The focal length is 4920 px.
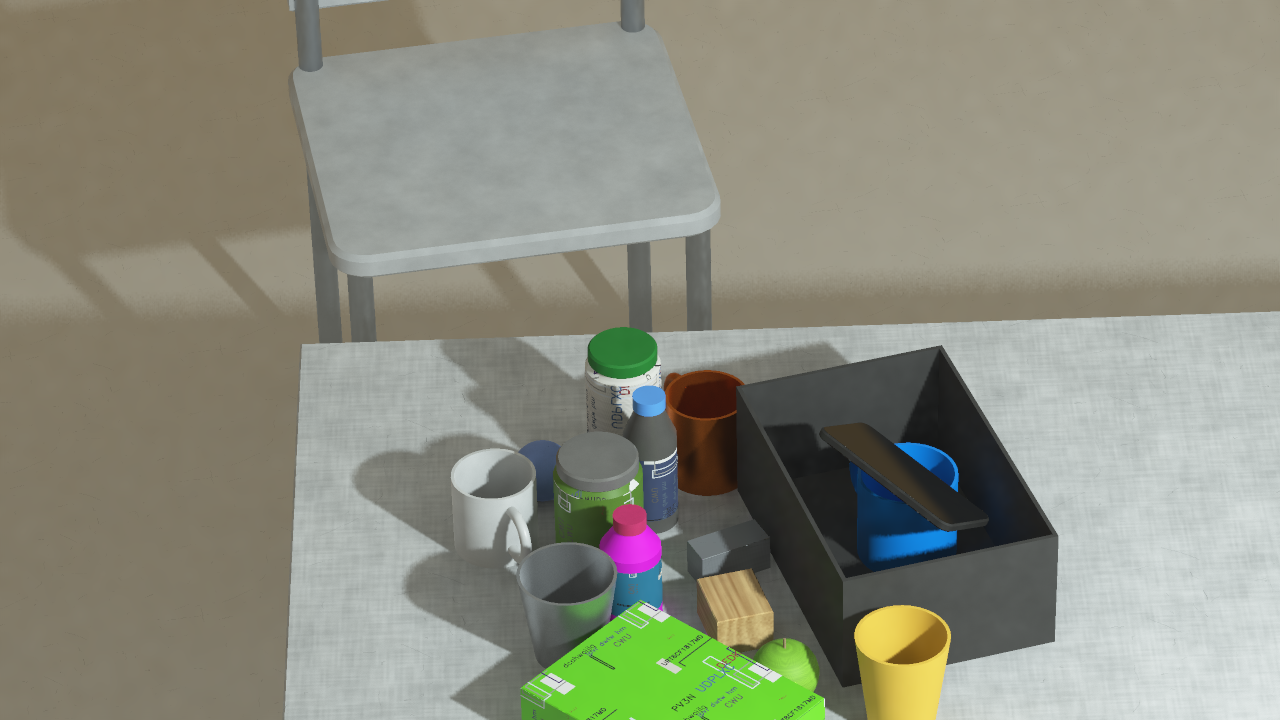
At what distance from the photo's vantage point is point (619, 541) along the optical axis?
4367 millimetres

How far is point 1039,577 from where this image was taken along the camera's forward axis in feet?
14.231

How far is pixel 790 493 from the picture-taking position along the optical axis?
438.8 centimetres

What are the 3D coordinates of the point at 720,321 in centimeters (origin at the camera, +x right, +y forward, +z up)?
(9.9, 606.0, 4.7)

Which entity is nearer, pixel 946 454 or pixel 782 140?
pixel 946 454

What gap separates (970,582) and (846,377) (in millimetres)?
297

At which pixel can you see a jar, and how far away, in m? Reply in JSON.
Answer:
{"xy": [594, 485], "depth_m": 4.407}

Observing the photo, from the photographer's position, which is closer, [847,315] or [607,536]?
[607,536]

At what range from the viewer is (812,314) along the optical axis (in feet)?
19.908

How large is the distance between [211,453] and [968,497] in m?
1.551

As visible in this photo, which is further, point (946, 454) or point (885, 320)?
point (885, 320)

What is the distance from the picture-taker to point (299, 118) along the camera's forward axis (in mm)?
5617

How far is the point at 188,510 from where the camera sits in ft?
18.956

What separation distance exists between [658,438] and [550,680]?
300 mm

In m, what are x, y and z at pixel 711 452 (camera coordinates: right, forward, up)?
(0.066, 4.539, -0.085)

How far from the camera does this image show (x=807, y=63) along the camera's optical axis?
6.526 meters

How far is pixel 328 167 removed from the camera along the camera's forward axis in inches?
217.69

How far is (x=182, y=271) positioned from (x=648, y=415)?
5.966 feet
